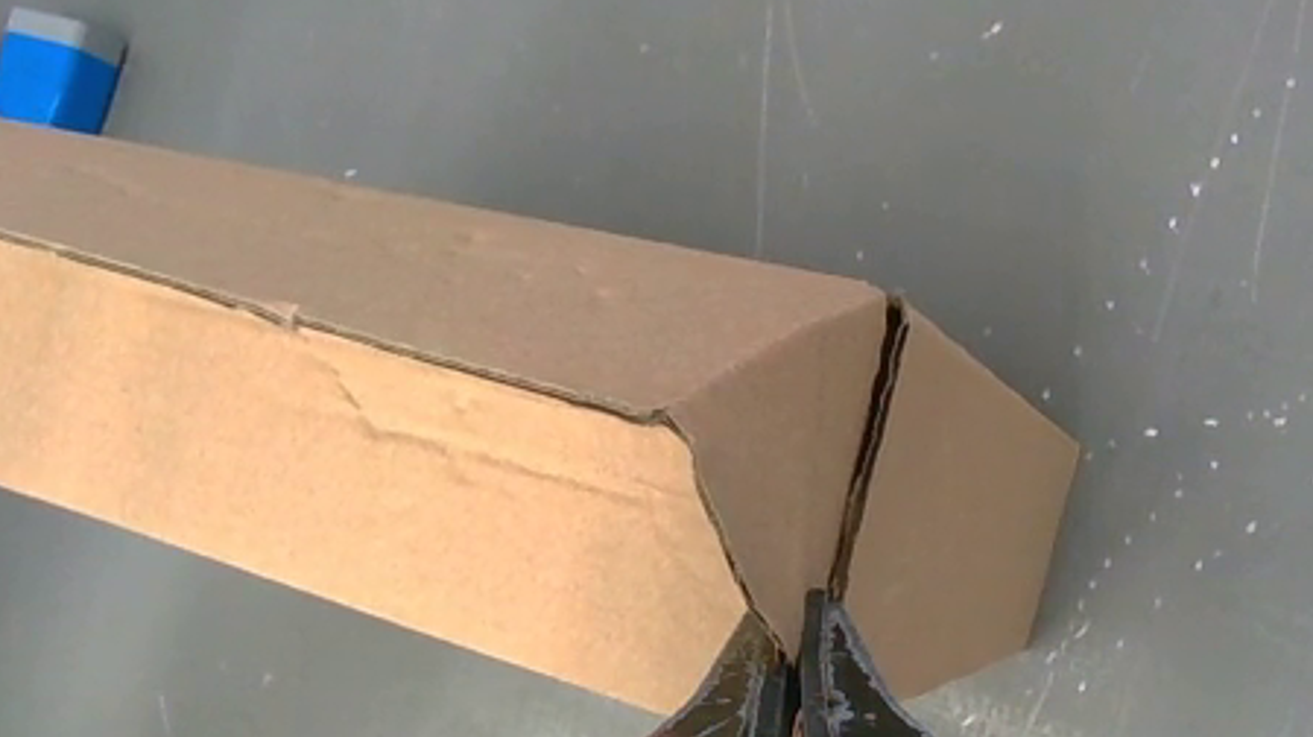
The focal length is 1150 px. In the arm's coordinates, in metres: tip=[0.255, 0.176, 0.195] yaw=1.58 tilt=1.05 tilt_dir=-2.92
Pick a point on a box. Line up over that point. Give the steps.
Box: at (545, 446)
Where the gripper would land: (988, 631)
Offset right in the picture: about -0.036 m
Offset up in the picture: about 0.024 m
Picture right, in the arm's axes = (cos(yaw), sin(yaw)) = (cos(1.58), sin(1.58)) = (-0.009, 1.000)
Picture up, in the arm's axes = (-sin(yaw), cos(yaw)) = (-1.000, -0.009)
Move = offset right * picture right + offset up * picture up = -0.036 * (-0.009, 1.000) + 0.024 * (-1.000, -0.009) = (-0.024, -0.036) m
Goal = tip + move = (0.255, 0.176) + (-0.024, -0.036) = (0.231, 0.140) m
Length of the move = sqrt((-0.024)^2 + (-0.036)^2) = 0.043 m
Already lined up (within 0.02 m)? 0.043 >= 0.02, so no
